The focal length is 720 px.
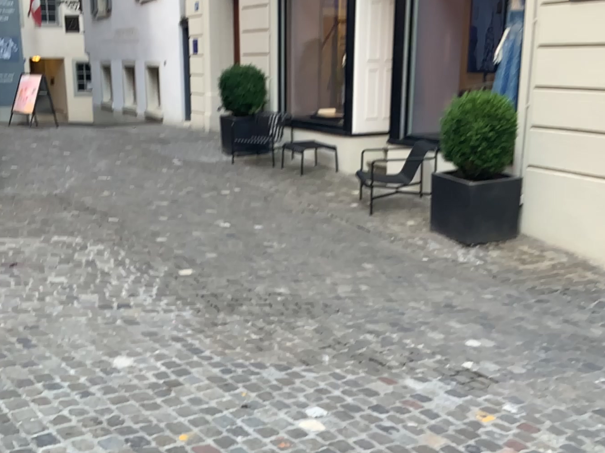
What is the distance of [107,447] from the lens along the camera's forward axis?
2.76 metres

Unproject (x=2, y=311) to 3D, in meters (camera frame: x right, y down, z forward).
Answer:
(-1.75, 0.50, 4.14)

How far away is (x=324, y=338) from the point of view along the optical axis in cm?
429

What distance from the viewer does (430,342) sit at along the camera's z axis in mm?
4448

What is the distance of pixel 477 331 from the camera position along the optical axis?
15.7ft

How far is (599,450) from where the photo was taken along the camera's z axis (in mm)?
3203

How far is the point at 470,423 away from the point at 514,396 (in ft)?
1.60

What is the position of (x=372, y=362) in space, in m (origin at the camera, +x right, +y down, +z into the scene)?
(0.38, 0.75, 3.99)

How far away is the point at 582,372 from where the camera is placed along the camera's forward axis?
13.8ft

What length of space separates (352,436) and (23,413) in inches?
54.2

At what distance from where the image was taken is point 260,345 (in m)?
4.05

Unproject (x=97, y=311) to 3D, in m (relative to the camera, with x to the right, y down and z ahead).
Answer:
(-1.24, 0.52, 4.34)

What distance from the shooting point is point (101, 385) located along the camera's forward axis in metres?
3.29

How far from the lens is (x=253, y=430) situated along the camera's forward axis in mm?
3022
